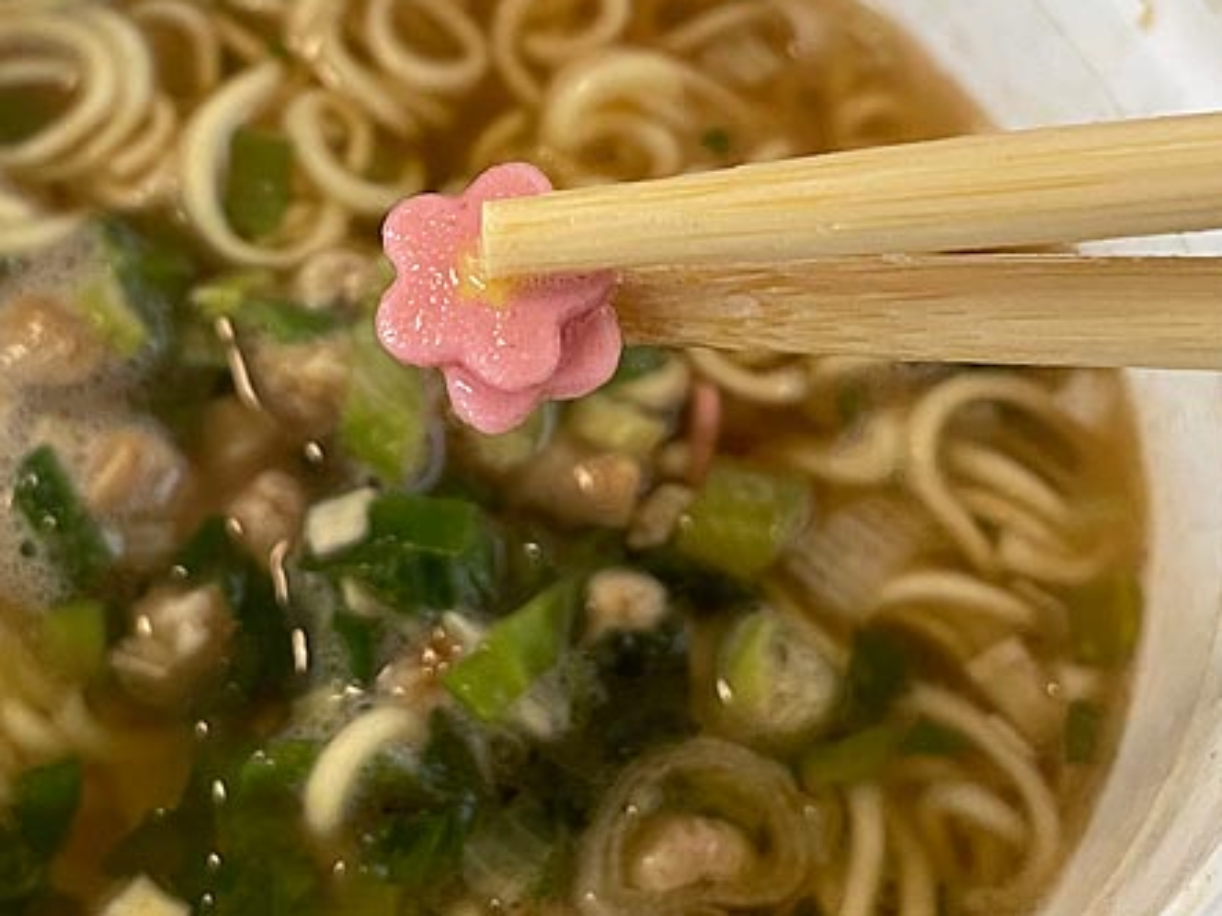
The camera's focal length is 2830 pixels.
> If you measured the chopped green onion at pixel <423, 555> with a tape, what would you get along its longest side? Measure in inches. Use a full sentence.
Lengthwise, the chopped green onion at pixel <423, 555> comes in at around 0.5 inches.
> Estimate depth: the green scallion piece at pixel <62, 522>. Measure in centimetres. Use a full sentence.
The green scallion piece at pixel <62, 522> appears at a camera distance of 19.6 centimetres.
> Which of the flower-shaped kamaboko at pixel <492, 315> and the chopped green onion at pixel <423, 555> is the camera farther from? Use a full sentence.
Comparing the chopped green onion at pixel <423, 555> and the flower-shaped kamaboko at pixel <492, 315>, the more distant object is the chopped green onion.
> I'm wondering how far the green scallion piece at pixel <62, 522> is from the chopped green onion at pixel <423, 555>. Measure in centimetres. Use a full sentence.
A string stretched from the chopped green onion at pixel <423, 555> to the green scallion piece at pixel <62, 522> would measure 2.5 centimetres.
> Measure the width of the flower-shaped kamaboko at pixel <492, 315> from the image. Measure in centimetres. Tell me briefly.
The flower-shaped kamaboko at pixel <492, 315> is roughly 1.5 centimetres across.
